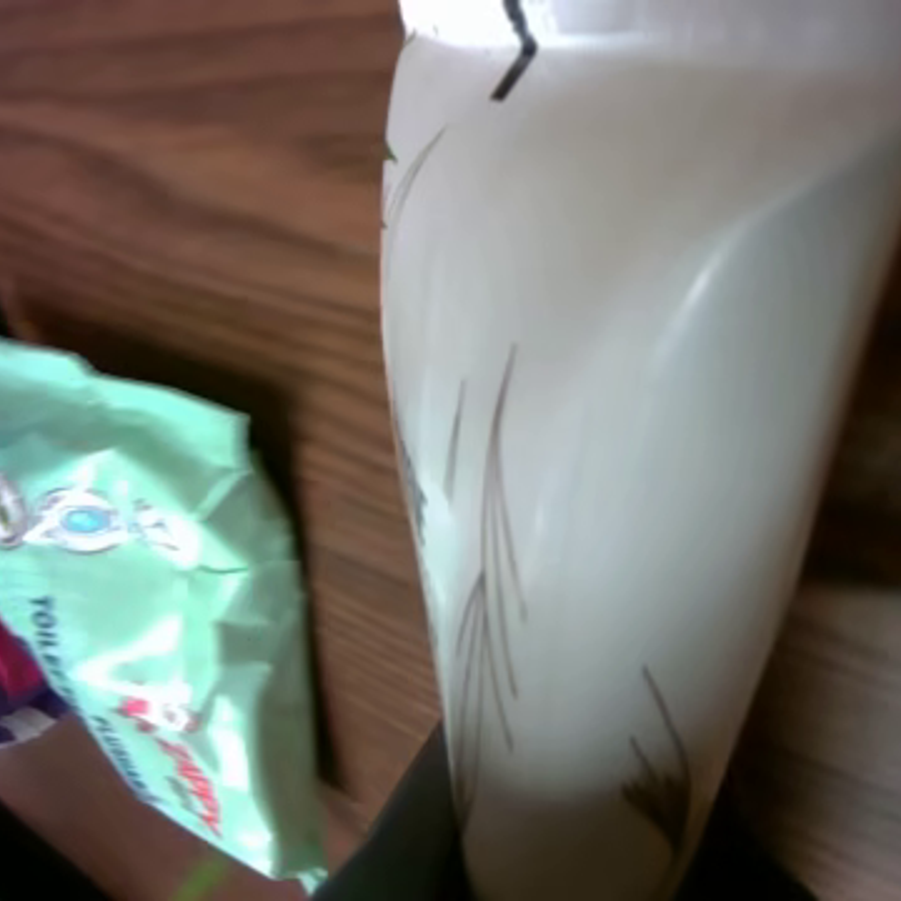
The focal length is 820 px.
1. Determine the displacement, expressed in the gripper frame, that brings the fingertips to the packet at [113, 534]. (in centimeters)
left by 7.7 centimetres, then up by 0.0 centimetres, then forward by 4.7 centimetres
